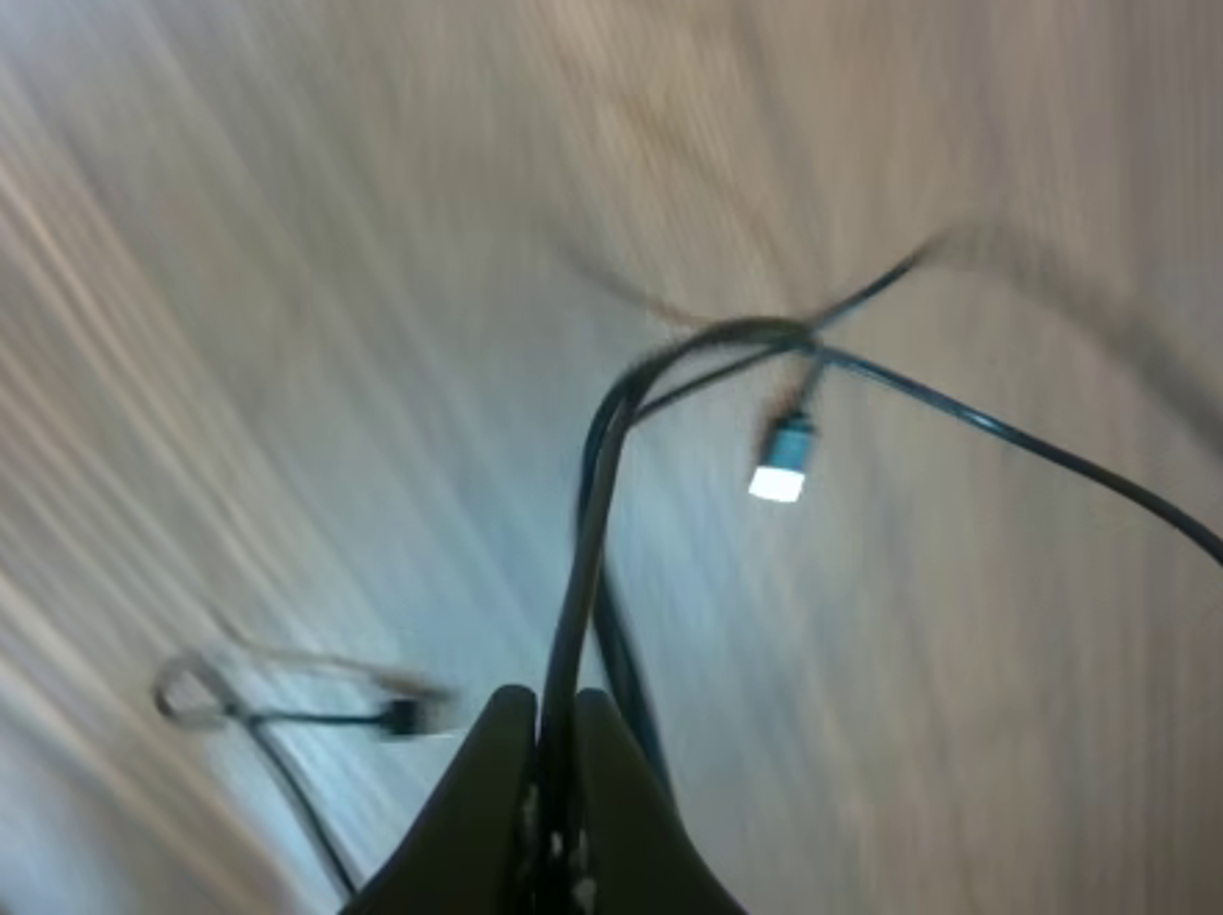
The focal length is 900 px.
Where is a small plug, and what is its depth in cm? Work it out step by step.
Location: (775, 483)
Edges: (771, 499), (800, 412)
Apparent size = √((800 − 771)² + (499 − 412)²) = 92 px
Physical size ≈ 3.4 cm
Distance from the camera = focal length × physical size / apparent size = 900 × 3.4 / 92 = 33.3 cm
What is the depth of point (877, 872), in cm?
44.3
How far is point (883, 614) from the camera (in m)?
0.358
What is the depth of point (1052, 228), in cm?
28.7
